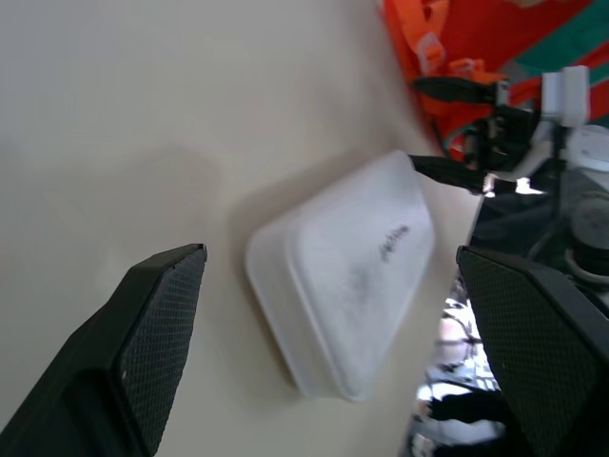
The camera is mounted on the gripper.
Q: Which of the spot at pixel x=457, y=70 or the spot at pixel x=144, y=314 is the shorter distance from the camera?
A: The spot at pixel x=144, y=314 is in front.
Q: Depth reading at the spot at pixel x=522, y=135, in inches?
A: Its depth is about 11.9 in.
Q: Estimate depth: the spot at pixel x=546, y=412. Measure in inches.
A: I'd estimate 2.6 in.
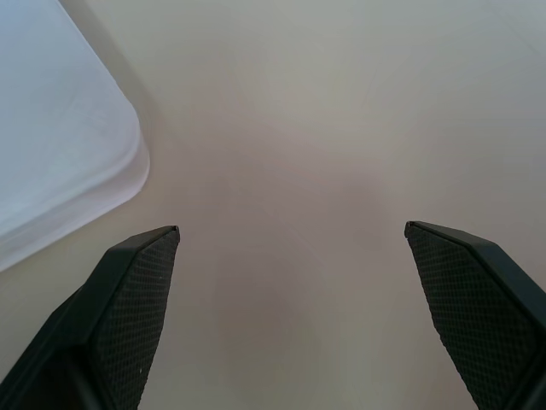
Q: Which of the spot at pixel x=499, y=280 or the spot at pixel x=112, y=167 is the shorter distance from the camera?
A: The spot at pixel x=499, y=280 is in front.
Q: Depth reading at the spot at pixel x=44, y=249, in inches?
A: Its depth is about 4.4 in.
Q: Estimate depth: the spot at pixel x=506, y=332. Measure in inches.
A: I'd estimate 2.4 in.
